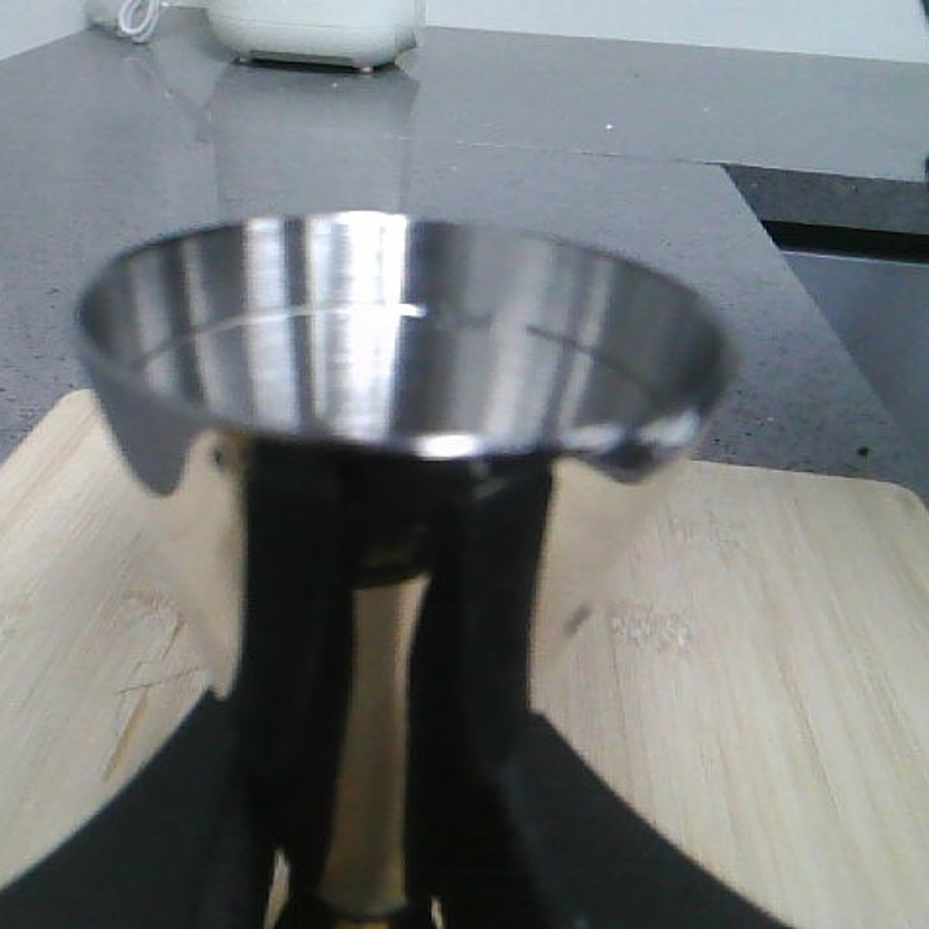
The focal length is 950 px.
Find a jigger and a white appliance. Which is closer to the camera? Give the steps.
Jigger: at (322, 513), depth ≈ 6.9 cm
White appliance: at (353, 33), depth ≈ 88.9 cm
Depths: 6.9 < 88.9
Closer to the camera: jigger
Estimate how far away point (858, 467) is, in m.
0.344
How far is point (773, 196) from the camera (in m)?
0.715
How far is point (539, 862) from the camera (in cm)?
6.9
